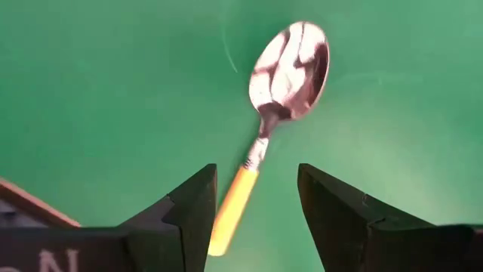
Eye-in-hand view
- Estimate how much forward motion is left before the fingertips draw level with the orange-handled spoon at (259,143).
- It's 64mm.
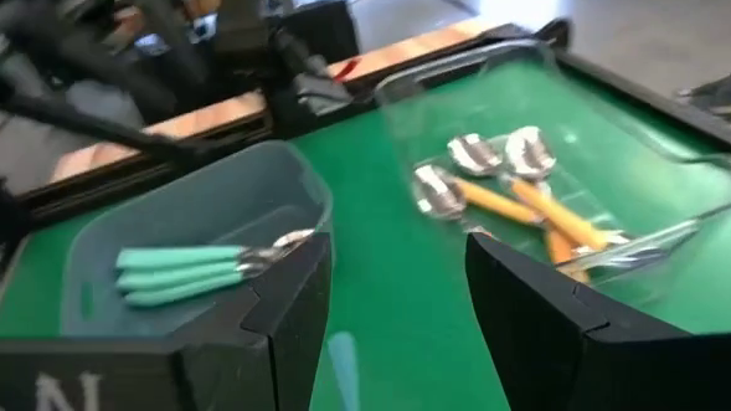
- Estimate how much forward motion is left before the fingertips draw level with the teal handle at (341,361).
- It's 137mm.
